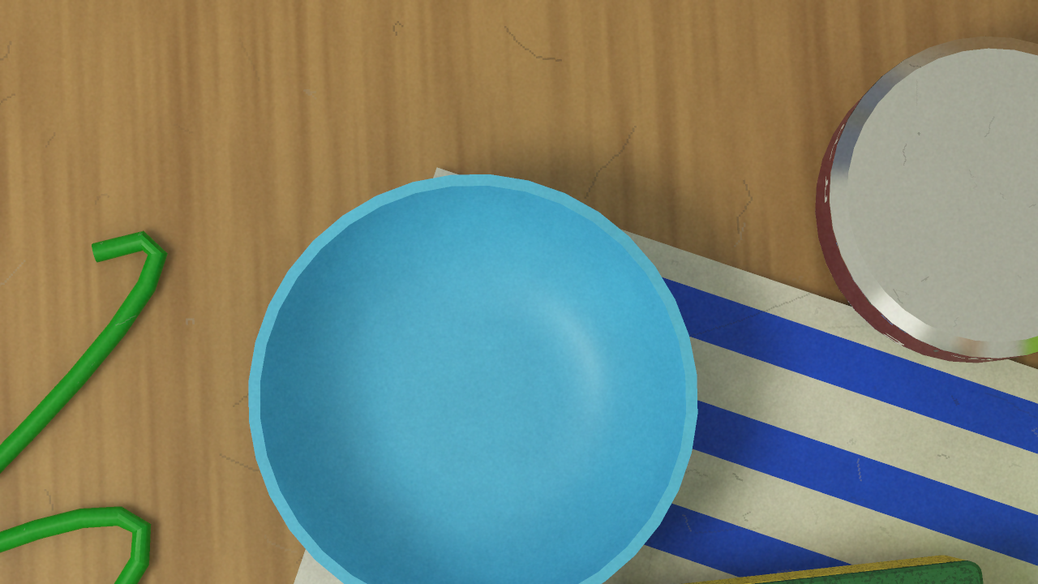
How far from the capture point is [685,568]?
1.894 ft

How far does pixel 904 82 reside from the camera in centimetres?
55.2

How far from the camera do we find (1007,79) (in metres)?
0.55

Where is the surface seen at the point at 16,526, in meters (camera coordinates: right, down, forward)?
(-0.137, 0.064, 0.577)

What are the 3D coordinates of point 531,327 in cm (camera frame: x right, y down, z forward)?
(0.3, 1.0, 57.8)

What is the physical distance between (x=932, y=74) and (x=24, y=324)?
256mm

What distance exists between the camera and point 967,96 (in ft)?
1.81

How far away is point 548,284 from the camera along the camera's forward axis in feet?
1.89

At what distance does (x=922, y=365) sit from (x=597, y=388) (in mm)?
90

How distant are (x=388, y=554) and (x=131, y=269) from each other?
108mm

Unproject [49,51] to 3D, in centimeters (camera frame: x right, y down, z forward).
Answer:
(-13.1, -6.7, 59.1)

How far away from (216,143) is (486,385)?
102 mm

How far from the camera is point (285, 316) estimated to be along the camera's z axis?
55.4cm

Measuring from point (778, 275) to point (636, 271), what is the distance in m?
0.05

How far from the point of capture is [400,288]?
576mm

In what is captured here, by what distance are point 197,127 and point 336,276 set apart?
6.4 centimetres

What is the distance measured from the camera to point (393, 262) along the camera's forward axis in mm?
571

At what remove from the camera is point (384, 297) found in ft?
1.89

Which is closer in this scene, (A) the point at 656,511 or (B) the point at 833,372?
(A) the point at 656,511
